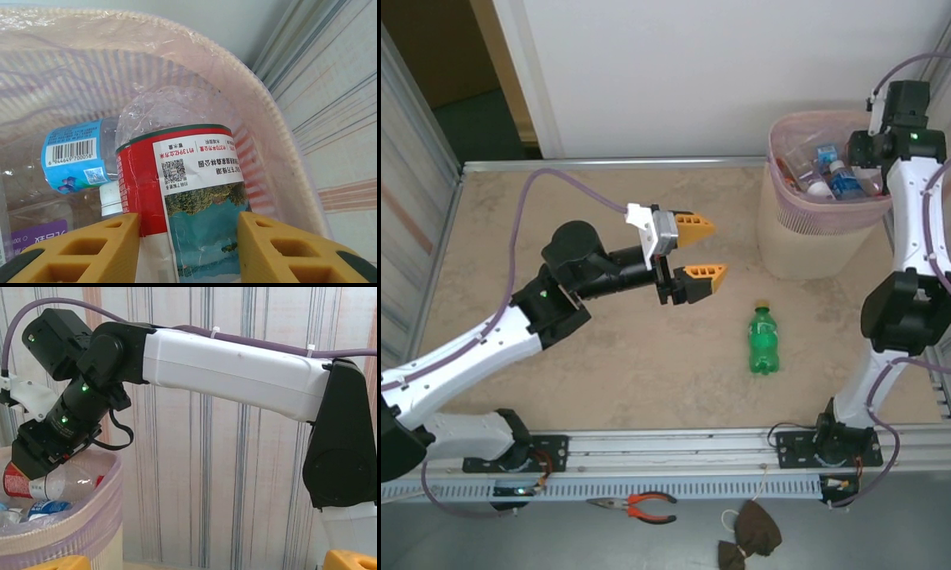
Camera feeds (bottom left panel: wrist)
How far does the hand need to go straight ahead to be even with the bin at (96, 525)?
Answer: approx. 23.0 centimetres
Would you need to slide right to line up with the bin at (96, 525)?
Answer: no
